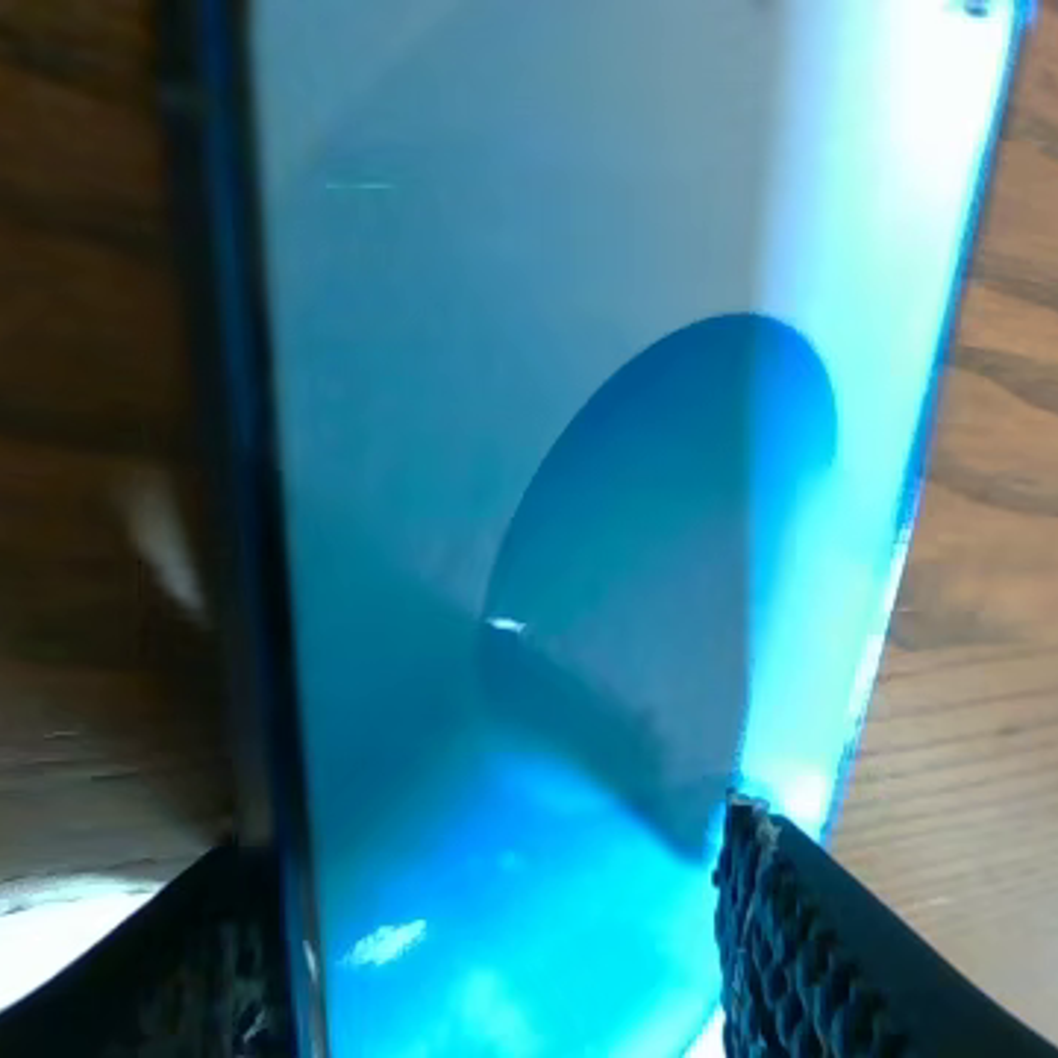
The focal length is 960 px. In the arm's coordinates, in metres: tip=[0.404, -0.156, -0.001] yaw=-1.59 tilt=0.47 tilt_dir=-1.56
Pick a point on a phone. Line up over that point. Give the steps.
Phone: at (577, 230)
Going straight down, the gripper lands at: (494, 841)
Offset right in the image ≈ 0.009 m
Offset up in the image ≈ 0.060 m
Image right, in the arm's axes = (cos(yaw), sin(yaw)) = (cos(-1.59), sin(-1.59)) = (-0.019, -1.000)
Image up, in the arm's axes = (-sin(yaw), cos(yaw)) = (1.000, -0.019)
Move = offset right × image right + offset up × image up = 0.009 × (-0.019, -1.000) + 0.060 × (1.000, -0.019) = (0.060, -0.010) m
Goal = tip + move = (0.404, -0.156) + (0.060, -0.010) = (0.464, -0.166) m
Distance to move = √(0.060² + (-0.010)²) = 0.061 m
Lined up to begin with (within 0.02 m)? 0.061 ≥ 0.02, so no
